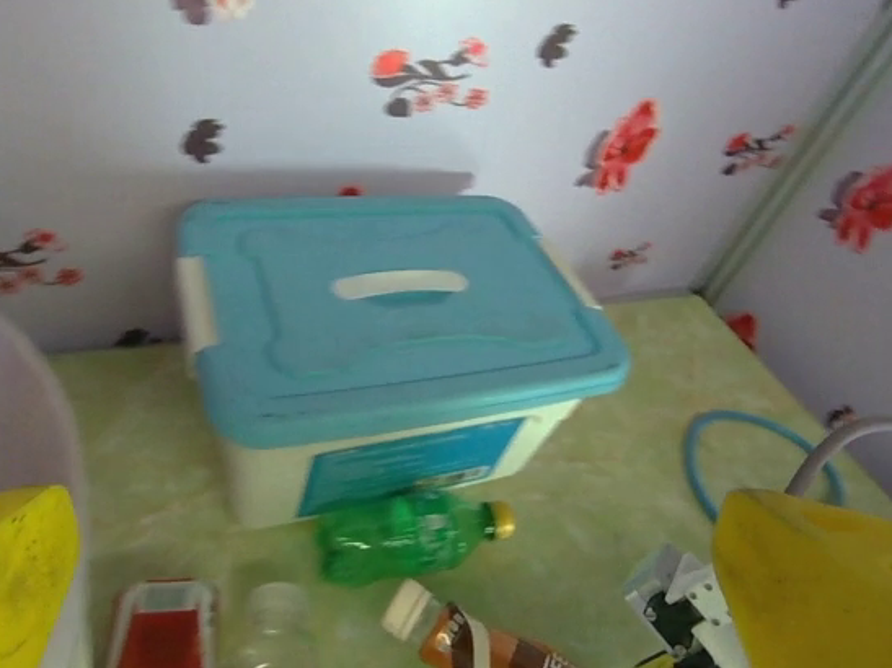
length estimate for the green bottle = 0.161 metres
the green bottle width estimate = 0.060 metres
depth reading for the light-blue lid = 0.430 metres
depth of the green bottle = 0.486 metres
